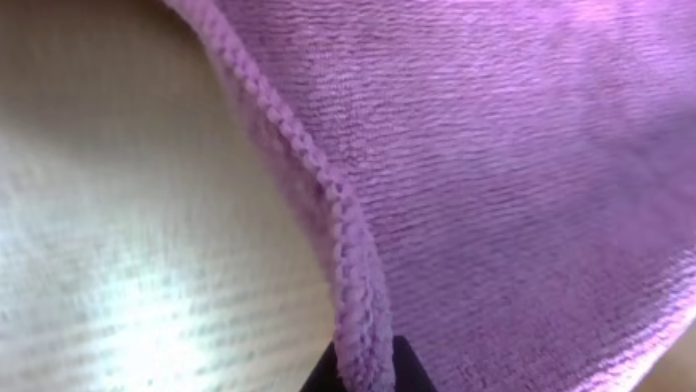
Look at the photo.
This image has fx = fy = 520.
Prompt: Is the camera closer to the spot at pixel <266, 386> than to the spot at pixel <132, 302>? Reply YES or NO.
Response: NO

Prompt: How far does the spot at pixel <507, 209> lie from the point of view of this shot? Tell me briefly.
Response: 7.2 inches from the camera.

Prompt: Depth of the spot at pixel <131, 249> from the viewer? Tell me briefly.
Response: Close to 6.0 inches.

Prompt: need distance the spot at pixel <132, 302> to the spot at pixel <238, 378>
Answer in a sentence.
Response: I get 2.0 inches.

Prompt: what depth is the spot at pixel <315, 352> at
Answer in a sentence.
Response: I'd say 7.8 inches.

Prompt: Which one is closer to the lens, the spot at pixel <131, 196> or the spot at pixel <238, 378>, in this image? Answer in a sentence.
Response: It looks like the spot at pixel <131, 196> is nearer.

